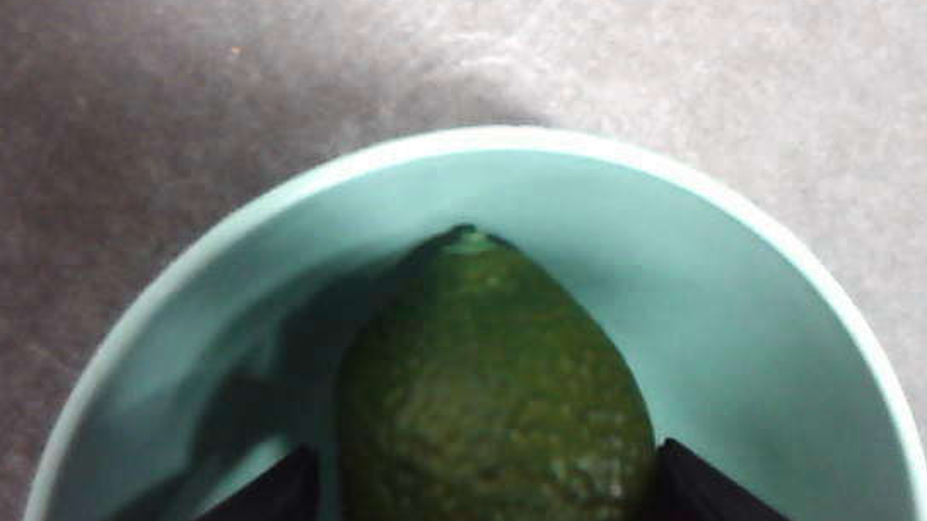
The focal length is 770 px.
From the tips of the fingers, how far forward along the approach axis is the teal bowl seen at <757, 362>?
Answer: 1 cm.
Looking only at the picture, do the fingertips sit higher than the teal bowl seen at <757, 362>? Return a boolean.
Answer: False.
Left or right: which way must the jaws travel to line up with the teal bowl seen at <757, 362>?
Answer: Confirmed: right.
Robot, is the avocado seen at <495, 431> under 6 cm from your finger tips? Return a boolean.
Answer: True
